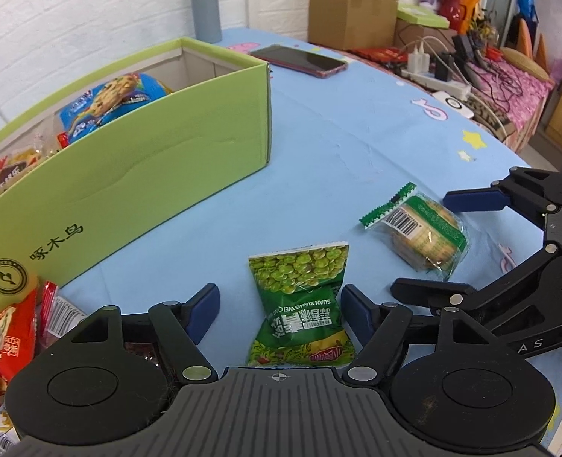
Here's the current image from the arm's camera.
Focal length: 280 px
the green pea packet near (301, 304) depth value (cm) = 13.3
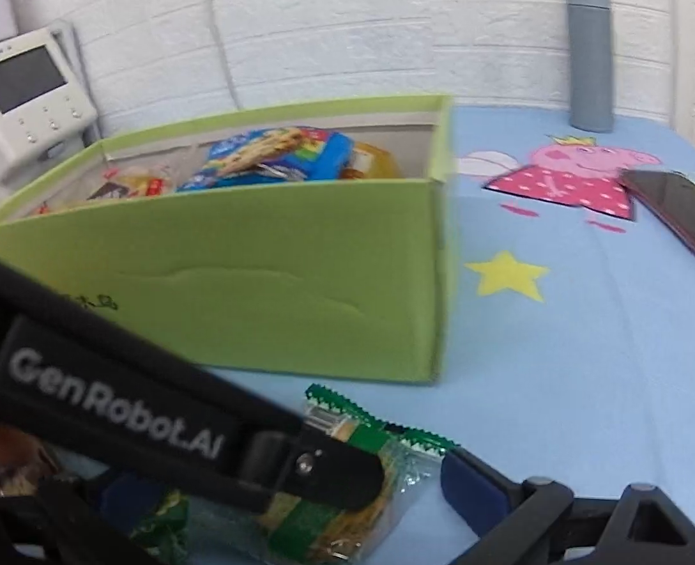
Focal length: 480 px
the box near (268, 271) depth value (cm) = 18.0
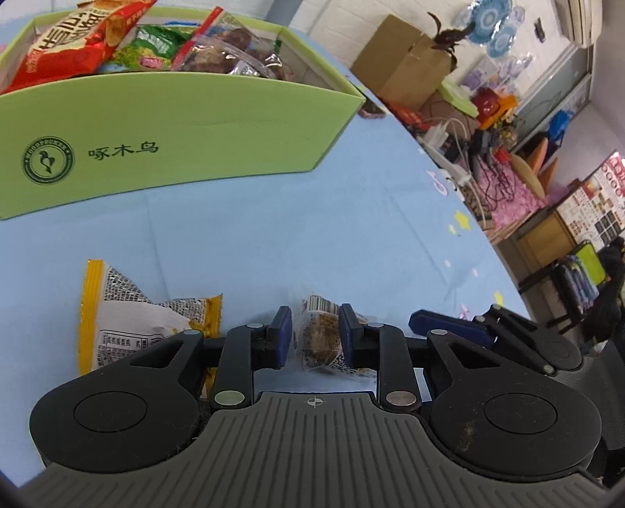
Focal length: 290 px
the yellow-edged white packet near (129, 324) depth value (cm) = 10.2
